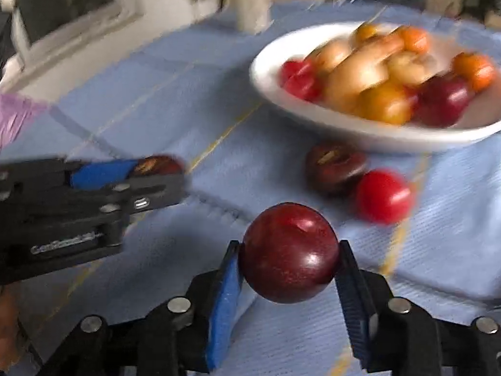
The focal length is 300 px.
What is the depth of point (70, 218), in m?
0.09
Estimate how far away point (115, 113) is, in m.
0.30
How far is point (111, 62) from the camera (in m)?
1.08
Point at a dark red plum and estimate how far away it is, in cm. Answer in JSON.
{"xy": [287, 252], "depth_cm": 10.3}
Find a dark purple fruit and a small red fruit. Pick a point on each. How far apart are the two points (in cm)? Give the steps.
Dark purple fruit: at (334, 167), depth ≈ 17.6 cm
Small red fruit: at (381, 196), depth ≈ 15.4 cm
Offset in the image plane ≈ 2.7 cm
Depth offset = 17.6 - 15.4 = 2.2 cm
Straight-line distance = sqrt(offset in the image plane^2 + depth offset^2) = sqrt(2.7^2 + 2.2^2) = 3.5 cm
